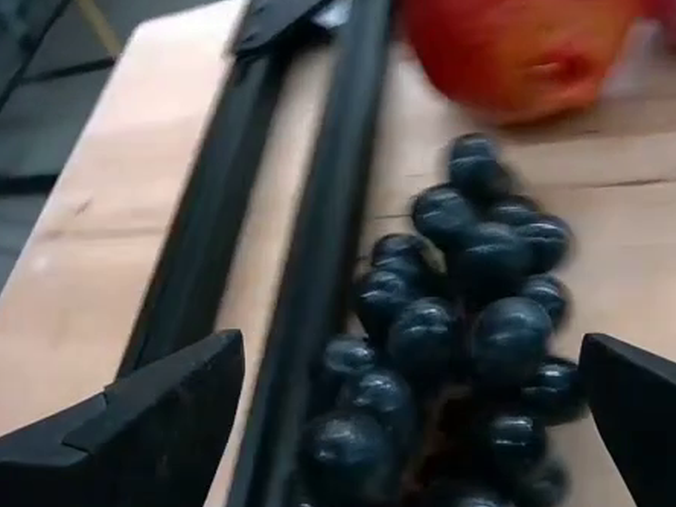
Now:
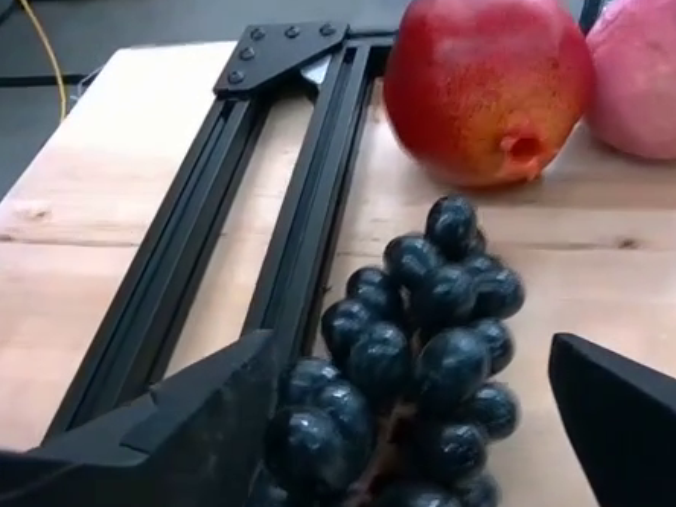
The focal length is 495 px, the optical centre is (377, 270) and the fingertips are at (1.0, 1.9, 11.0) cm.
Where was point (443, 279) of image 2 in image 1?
[480, 236]
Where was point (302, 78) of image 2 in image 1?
[314, 24]
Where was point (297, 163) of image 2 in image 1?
[322, 120]
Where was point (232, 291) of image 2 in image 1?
[265, 268]
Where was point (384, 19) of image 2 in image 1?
out of view
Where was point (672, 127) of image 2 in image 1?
out of view
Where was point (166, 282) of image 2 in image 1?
[197, 266]
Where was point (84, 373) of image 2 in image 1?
[125, 368]
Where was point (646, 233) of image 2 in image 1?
out of view
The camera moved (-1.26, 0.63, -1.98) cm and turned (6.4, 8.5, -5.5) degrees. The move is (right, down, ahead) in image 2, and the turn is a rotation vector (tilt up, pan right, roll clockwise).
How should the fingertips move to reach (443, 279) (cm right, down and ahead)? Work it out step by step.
Match in image 1: (480, 236)
Lens distortion: small
With the camera's turn undone = (480, 236) rotated by (-6.4, -8.5, 5.5) degrees = (405, 298)
Disparity in x = 405 - 443 = -38 px
Pixels from centre = 405 - 377 = 28 px
Depth = (focal length × move right - pixels from centre × move ahead) / disparity = (495 × (-1.26) - 28 × (-1.98)) / (-38) = (-623.7 - (-55.44)) / (-38) = -568.26 / (-38) = 15.0 cm
Right of the camera = (x - centre x) × depth / focal length = (443 - 377) × 15.0 / 495 = 2.0 cm
Down from the camera = (y - centre y) × depth / focal length = (279 - 270) × 15.0 / 495 = 0.3 cm
Offset = (right, down, depth) - fingertips = (2.0, 0.3, 15.0) - (1.0, 1.9, 11.0) = (1.0, -1.6, 4.0) cm
Would the fingertips close on that exact spot? no
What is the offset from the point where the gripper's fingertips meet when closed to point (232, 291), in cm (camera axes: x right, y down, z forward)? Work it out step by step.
Match in image 1: (265, 268)
Lens distortion: small
With the camera's turn undone = (265, 268) rotated by (-6.4, -8.5, 5.5) degrees = (182, 310)
Disparity in x = 182 - 232 = -50 px
Pixels from centre = 182 - 377 = -195 px
Depth = (focal length × move right - pixels from centre × move ahead) / disparity = (495 × (-1.26) - (-195) × (-1.98)) / (-50) = (-623.7 - 386.1) / (-50) = -1009.8 / (-50) = 20.2 cm
Right of the camera = (x - centre x) × depth / focal length = (232 - 377) × 20.2 / 495 = -5.9 cm
Down from the camera = (y - centre y) × depth / focal length = (291 - 270) × 20.2 / 495 = 0.9 cm
Offset = (right, down, depth) - fingertips = (-5.9, 0.9, 20.2) - (1.0, 1.9, 11.0) = (-6.9, -1.0, 9.2) cm
Would the fingertips close on that exact spot? no
